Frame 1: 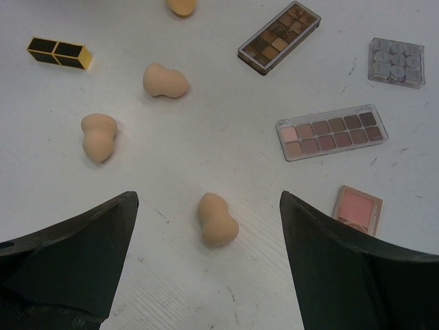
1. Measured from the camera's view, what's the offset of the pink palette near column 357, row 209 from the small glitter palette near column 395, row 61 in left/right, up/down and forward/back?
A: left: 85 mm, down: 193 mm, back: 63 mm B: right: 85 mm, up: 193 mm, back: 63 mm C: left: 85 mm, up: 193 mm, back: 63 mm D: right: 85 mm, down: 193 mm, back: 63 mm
A
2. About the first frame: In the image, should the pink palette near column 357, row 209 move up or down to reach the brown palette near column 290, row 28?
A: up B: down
A
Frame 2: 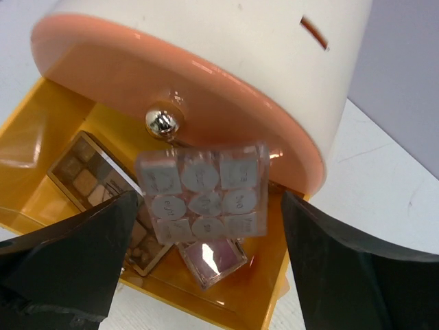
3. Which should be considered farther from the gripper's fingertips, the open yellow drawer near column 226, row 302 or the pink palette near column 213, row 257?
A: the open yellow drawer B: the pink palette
A
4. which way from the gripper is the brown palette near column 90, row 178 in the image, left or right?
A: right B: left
B
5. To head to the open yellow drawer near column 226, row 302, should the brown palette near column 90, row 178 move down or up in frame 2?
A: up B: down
B
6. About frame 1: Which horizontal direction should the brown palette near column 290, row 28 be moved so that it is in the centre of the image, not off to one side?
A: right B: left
B
